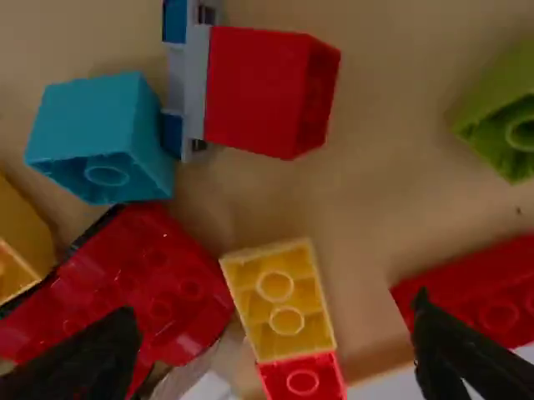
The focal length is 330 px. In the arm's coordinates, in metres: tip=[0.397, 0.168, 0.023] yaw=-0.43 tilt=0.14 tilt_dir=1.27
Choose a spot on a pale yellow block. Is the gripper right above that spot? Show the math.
Pale yellow block: pixel (273, 279)
Where the gripper would land: (276, 280)
Gap right in the picture ≈ -0.001 m
Gap up in the picture ≈ 0.000 m
Picture right, in the arm's axes = (cos(yaw), sin(yaw)) = (cos(-0.43), sin(-0.43)) = (0.909, -0.417)
Picture up, in the arm's axes = (-sin(yaw), cos(yaw)) = (0.417, 0.909)
Move = gap right × picture right + gap up × picture up = -0.001 × (0.909, -0.417) + 0.000 × (0.417, 0.909) = (-0.001, 0.000) m
Target = tip + move = (0.397, 0.168) + (-0.001, 0.000) = (0.396, 0.168) m
Length of the move = √((-0.001)² + 0.000²) = 0.001 m
Lined up (within 0.02 m)? 0.001 < 0.02, so yes
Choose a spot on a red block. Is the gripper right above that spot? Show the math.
Red block: pixel (271, 79)
Where the gripper would land: (276, 280)
Gap right in the picture ≈ -0.001 m
Gap up in the picture ≈ 0.067 m
Picture right, in the arm's axes = (cos(yaw), sin(yaw)) = (cos(-0.43), sin(-0.43)) = (0.909, -0.417)
Picture up, in the arm's axes = (-sin(yaw), cos(yaw)) = (0.417, 0.909)
Move = gap right × picture right + gap up × picture up = -0.001 × (0.909, -0.417) + 0.067 × (0.417, 0.909) = (0.027, 0.061) m
Target = tip + move = (0.397, 0.168) + (0.027, 0.061) = (0.424, 0.229) m
Length of the move = √(0.027² + 0.061²) = 0.067 m
Lined up (within 0.02 m)? 0.067 ≥ 0.02, so no
